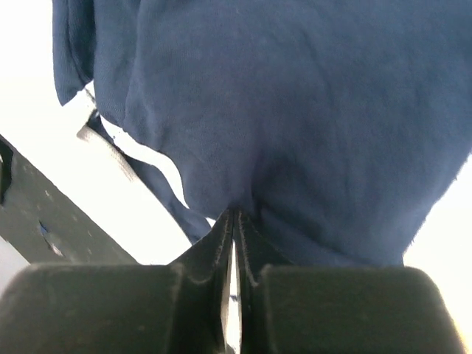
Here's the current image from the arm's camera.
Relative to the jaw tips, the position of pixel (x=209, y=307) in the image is lower.
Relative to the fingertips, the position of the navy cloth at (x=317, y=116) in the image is higher.
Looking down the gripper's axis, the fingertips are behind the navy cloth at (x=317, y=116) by 0.008 metres.
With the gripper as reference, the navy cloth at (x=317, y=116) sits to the right.
